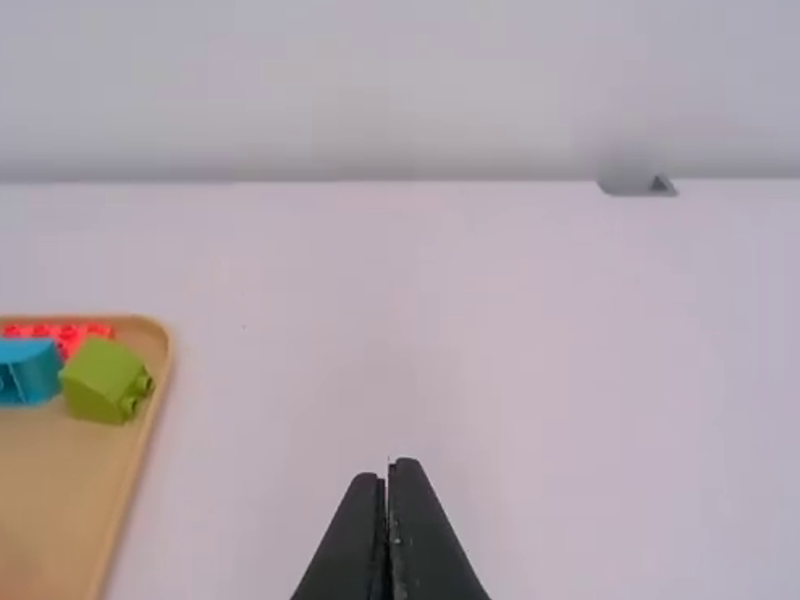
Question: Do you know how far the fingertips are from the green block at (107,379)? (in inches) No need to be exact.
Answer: 11 in.

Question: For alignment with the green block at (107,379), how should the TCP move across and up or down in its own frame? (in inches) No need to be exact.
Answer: 5 in left, 5 in down.

